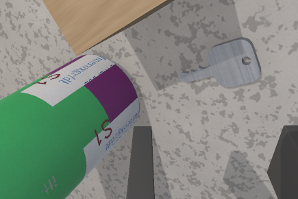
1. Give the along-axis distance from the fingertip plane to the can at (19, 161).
0.6 centimeters
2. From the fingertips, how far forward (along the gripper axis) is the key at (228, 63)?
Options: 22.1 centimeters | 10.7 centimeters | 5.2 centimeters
5.2 centimeters
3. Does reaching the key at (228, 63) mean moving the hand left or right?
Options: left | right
right
